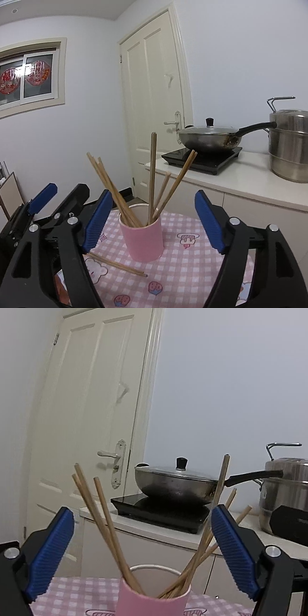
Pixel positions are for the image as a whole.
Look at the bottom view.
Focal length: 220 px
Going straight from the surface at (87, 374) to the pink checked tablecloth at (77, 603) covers 128.3 cm.
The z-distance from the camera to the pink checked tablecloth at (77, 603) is 27.8 cm.
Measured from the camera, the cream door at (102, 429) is 118.3 cm away.
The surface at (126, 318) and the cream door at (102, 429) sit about 74.3 cm from each other.
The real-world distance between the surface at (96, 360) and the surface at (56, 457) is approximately 66.8 cm.
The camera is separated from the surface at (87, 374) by 125.6 cm.
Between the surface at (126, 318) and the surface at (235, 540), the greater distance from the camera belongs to the surface at (126, 318).
